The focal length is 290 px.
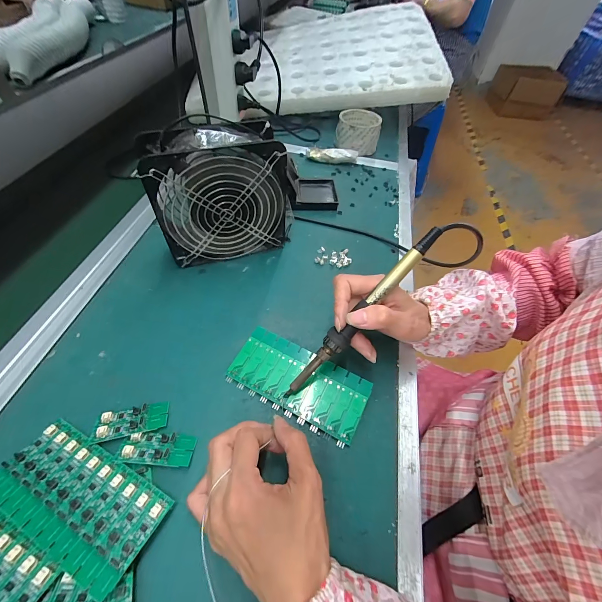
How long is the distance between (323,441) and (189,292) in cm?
23.6

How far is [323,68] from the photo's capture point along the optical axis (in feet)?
2.103

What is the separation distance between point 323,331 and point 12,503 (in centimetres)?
29.9

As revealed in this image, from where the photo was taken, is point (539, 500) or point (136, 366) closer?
point (539, 500)

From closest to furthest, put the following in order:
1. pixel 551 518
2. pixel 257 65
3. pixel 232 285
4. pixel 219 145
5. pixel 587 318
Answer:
pixel 551 518, pixel 587 318, pixel 219 145, pixel 232 285, pixel 257 65

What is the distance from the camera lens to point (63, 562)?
19.7cm

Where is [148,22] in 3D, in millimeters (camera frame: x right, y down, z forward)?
(-616, -1125, 1163)

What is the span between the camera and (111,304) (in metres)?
0.344

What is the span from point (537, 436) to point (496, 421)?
0.098 metres

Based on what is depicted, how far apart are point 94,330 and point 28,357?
0.203ft

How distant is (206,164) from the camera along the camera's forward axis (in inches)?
11.36

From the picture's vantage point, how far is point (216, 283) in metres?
0.370

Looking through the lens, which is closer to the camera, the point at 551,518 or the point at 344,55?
the point at 551,518

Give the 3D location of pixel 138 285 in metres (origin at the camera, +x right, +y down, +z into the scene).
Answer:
(-0.207, -0.020, 0.367)

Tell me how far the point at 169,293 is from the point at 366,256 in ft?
0.889

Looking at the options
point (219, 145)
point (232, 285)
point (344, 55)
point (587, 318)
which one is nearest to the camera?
point (587, 318)

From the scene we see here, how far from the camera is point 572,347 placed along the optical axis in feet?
0.693

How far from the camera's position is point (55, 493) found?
223 mm

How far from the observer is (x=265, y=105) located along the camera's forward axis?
0.595m

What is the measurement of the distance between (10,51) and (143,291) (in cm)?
78.9

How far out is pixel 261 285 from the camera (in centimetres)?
37.5

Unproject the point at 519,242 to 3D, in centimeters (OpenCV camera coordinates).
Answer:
(140.2, -37.5, 185.1)

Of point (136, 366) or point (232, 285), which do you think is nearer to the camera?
point (136, 366)
